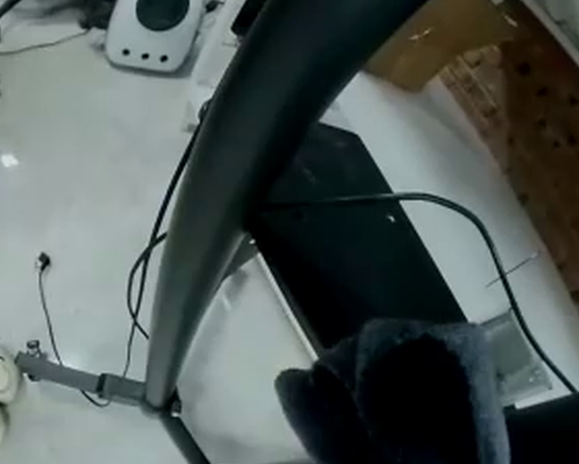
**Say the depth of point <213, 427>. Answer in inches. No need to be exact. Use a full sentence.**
The estimated depth of point <213, 427> from the camera is 29 in.

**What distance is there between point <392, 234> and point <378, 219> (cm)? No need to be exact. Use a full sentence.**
Taking depth into account, point <392, 234> and point <378, 219> are 2 cm apart.

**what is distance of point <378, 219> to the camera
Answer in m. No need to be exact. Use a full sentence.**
In this image, the depth of point <378, 219> is roughly 0.36 m.

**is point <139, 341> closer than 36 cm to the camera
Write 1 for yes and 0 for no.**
0

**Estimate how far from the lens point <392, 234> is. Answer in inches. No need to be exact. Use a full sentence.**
The z-distance from the camera to point <392, 234> is 14 in.

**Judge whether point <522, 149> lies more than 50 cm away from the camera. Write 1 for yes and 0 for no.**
1

